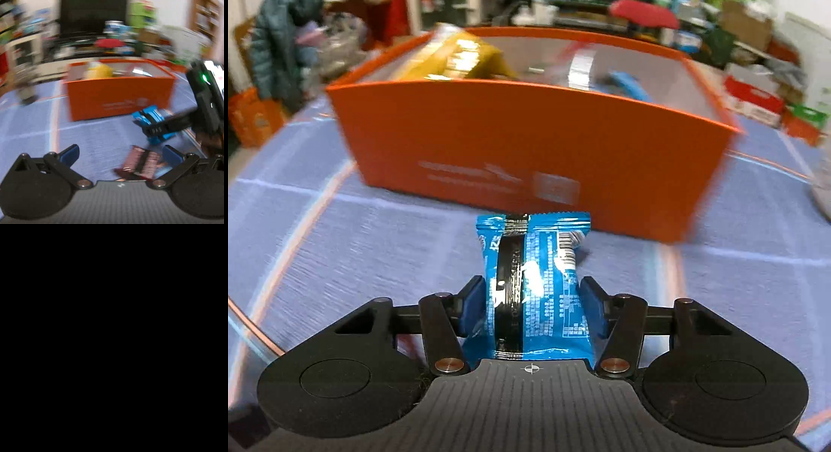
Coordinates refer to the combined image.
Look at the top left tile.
Question: What's the depth of point (76,115) in this frame?
Answer: It's roughly 11.8 inches from the lens.

Question: In this image, which is closer: the dark red foil snack packet near (141,165) or the blue woven mat near (23,131)?
Answer: That would be the dark red foil snack packet.

Question: Nearer to camera: point (127,79), or point (193,178)?
Answer: Closer: point (193,178)

Question: Is point (201,48) in excess of 40 inches from the lens? Reply YES or NO.
Answer: YES.

Question: Now determine: point (87,116) or point (56,26), which is farther from the camera?
Answer: The farther one is point (56,26).

Question: What is the distance between the dark red foil snack packet near (141,165) and the orange cardboard box near (118,98), measured point to point?
Answer: About 6.5 inches, straight-line.

